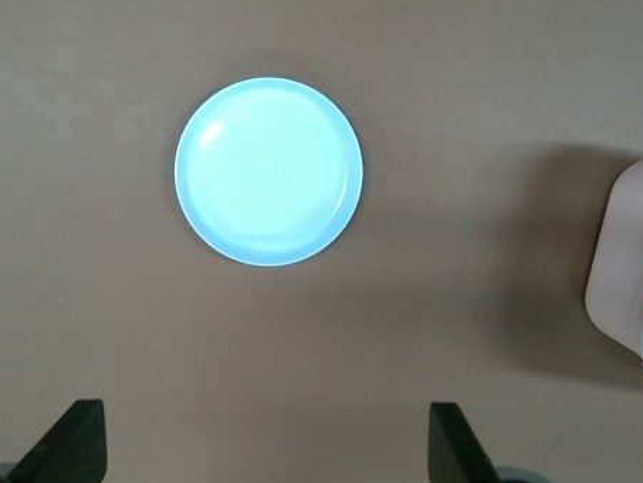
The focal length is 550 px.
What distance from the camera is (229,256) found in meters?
0.552

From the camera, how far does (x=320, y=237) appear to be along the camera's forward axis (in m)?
0.564

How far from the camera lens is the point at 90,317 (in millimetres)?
562

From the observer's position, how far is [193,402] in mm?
589

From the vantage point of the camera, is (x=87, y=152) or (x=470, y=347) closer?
(x=87, y=152)

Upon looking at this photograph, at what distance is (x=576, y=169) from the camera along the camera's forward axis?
1.963ft

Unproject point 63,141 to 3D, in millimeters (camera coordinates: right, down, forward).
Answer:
(-256, -99, 531)

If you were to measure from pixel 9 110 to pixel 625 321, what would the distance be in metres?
0.628

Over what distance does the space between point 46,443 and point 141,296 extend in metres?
0.458

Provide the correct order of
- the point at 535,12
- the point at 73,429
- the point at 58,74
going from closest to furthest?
the point at 73,429 → the point at 58,74 → the point at 535,12

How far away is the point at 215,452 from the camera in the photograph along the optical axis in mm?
601

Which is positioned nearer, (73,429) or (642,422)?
(73,429)

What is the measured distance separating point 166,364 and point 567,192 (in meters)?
0.467

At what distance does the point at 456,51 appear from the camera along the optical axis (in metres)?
0.563

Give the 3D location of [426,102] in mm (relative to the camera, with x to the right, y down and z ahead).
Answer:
(108, -143, 568)

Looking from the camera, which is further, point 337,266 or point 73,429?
point 337,266

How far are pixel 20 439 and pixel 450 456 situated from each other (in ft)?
1.928

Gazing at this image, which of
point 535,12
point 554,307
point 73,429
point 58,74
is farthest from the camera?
point 554,307

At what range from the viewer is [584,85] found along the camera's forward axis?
0.585 metres

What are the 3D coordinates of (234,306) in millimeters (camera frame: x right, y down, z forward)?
(-91, 68, 578)

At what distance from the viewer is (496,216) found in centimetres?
59.6

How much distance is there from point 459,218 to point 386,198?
3.22 inches

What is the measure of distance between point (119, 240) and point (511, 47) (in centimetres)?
45.0
